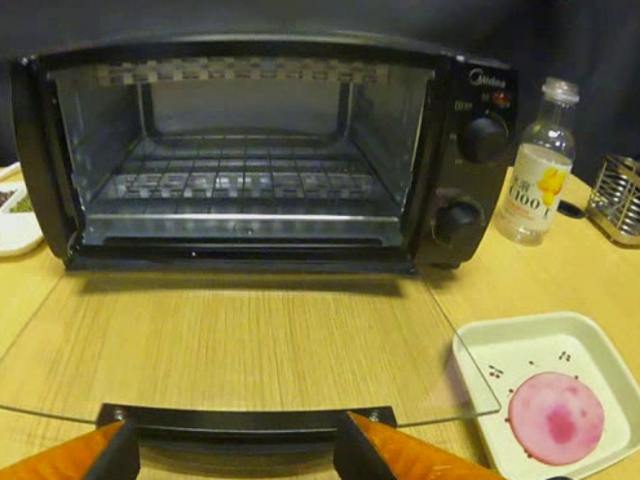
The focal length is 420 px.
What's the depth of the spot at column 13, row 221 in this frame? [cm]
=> Approximately 30 centimeters.
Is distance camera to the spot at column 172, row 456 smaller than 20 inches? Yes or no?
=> Yes.
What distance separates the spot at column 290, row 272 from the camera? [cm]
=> Approximately 29 centimeters.
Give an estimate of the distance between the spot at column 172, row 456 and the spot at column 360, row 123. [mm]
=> Approximately 365 millimeters.
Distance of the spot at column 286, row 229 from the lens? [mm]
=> Approximately 298 millimeters.
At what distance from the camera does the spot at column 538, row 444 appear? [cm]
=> Approximately 19 centimeters.
